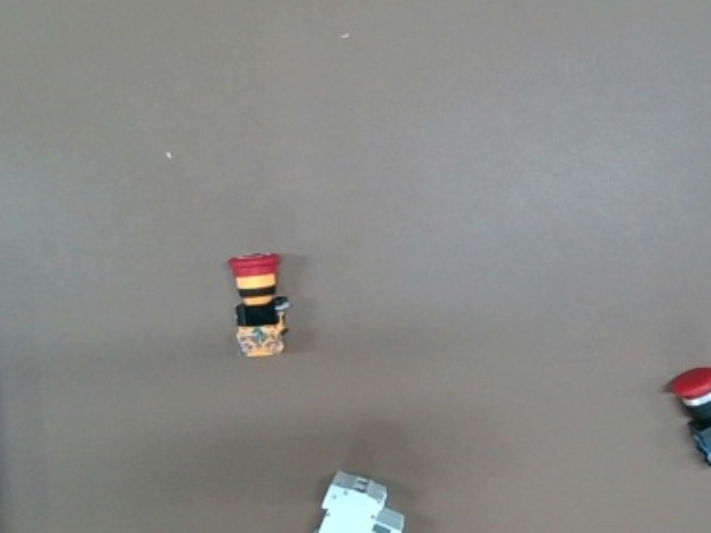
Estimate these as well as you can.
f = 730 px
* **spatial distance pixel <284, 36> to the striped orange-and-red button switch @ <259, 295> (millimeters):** 202
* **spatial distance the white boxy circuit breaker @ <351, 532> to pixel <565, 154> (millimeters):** 338
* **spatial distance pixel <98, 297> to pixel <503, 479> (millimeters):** 359
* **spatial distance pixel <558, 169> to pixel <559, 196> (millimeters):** 21
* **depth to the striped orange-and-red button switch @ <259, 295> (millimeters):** 569
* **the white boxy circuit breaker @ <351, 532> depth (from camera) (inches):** 22
